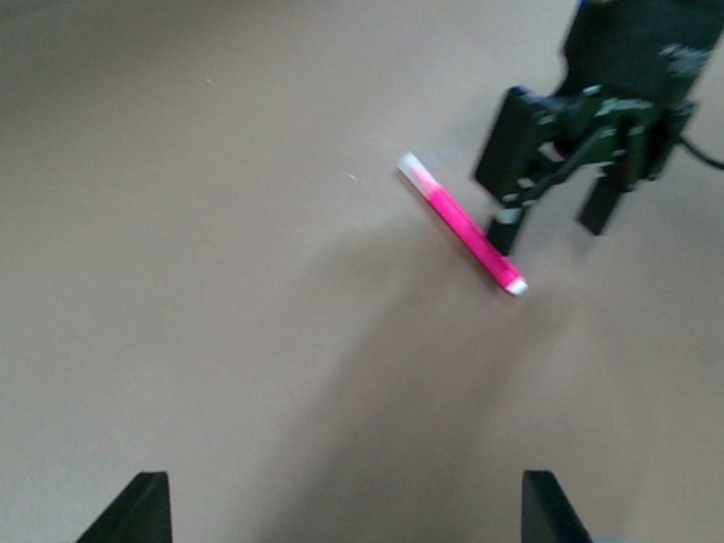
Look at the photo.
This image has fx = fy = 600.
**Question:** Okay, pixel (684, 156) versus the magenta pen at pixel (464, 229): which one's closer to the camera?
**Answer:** magenta pen at pixel (464, 229)

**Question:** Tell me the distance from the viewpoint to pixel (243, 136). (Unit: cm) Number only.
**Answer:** 44.5

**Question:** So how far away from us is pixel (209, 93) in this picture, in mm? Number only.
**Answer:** 456

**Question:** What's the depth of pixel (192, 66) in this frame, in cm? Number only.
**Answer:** 46.3

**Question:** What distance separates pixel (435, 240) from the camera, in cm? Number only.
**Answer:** 44.7

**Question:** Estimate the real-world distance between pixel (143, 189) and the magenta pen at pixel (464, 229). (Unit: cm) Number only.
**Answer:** 22.8

